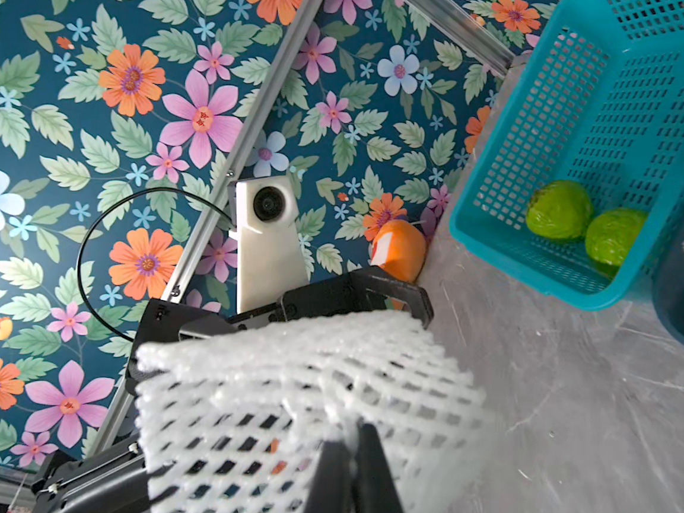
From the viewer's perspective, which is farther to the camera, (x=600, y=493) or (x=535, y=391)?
(x=535, y=391)

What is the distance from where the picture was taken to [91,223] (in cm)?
65.8

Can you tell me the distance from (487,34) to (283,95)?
0.40 metres

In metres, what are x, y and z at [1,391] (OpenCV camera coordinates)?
(-0.569, 0.206, 0.687)

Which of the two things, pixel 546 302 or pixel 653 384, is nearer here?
pixel 653 384

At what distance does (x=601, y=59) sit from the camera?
20.38 inches

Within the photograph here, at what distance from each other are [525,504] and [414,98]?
63.1cm

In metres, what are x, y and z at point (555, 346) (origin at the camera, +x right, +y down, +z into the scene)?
(0.247, 0.095, 0.472)

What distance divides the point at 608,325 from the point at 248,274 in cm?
38.5

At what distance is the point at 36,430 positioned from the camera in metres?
0.72

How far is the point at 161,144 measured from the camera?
2.151ft

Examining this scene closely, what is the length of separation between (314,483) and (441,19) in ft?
2.62

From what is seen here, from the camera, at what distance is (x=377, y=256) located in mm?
745

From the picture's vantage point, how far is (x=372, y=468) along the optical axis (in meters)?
0.08

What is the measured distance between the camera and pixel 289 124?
712mm

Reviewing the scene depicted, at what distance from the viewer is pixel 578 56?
511 mm

